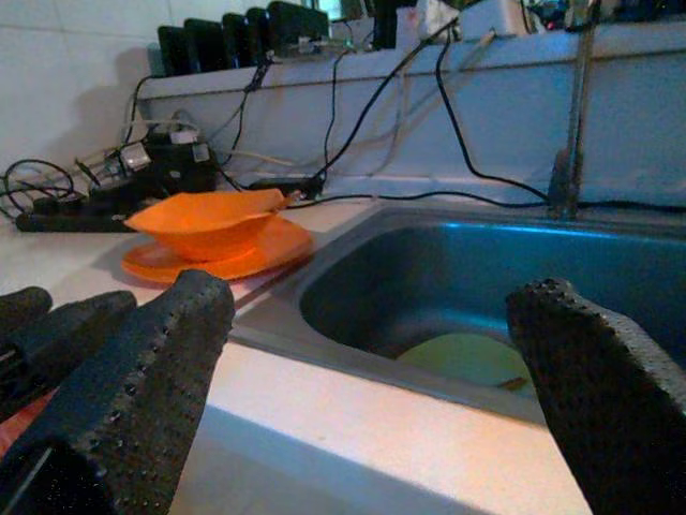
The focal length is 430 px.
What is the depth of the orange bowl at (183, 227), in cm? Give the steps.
Actual span ≈ 14.5 cm
Opposite edges: (137, 229), (266, 224)
Apparent span = √((266 - 137)² + (229 - 224)²) = 129 px
Depth = focal length · actual span / apparent span = 430 · 14.5 / 129 = 48.3 cm
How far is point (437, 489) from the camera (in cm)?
21.7
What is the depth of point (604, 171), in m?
0.589
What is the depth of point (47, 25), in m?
0.813
